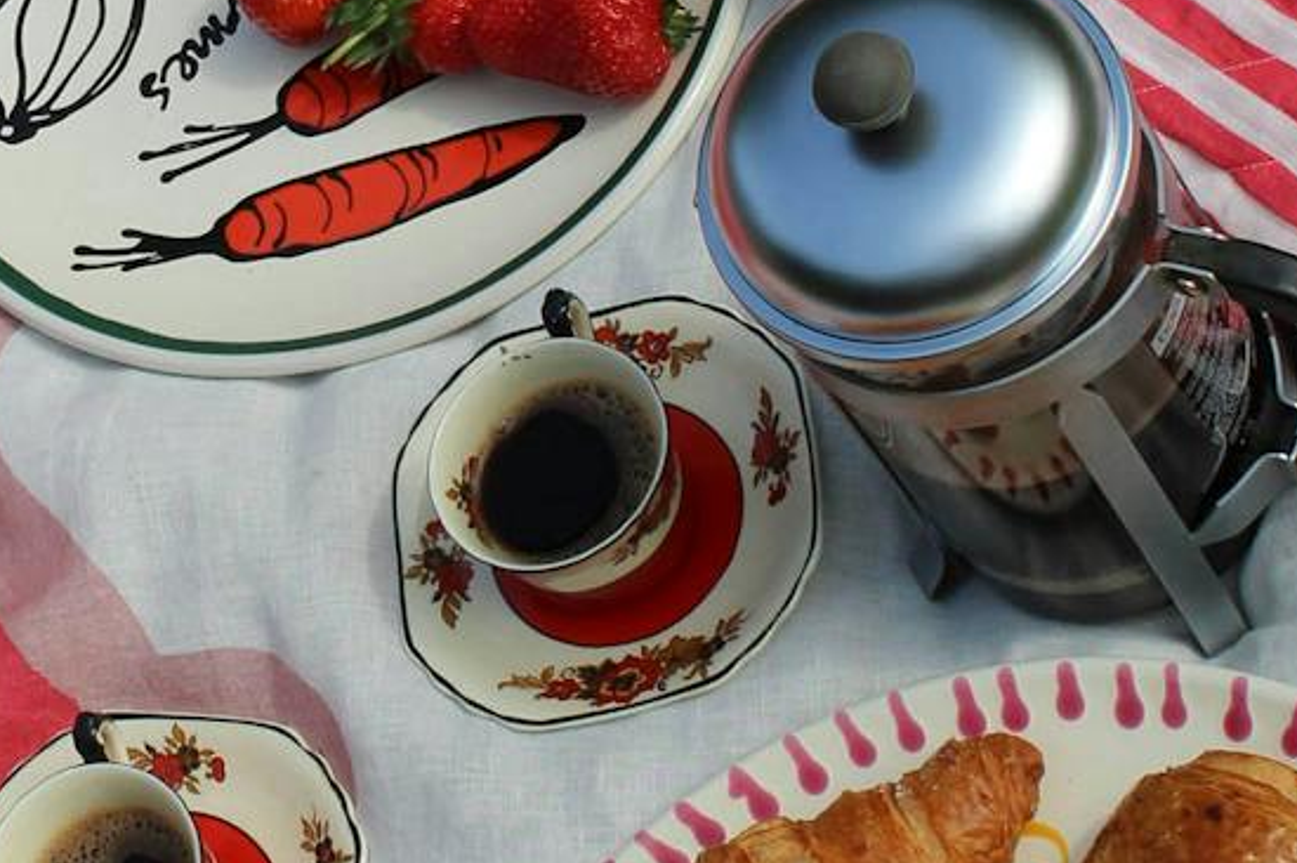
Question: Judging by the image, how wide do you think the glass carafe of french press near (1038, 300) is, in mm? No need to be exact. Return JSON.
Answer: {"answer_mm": 88}

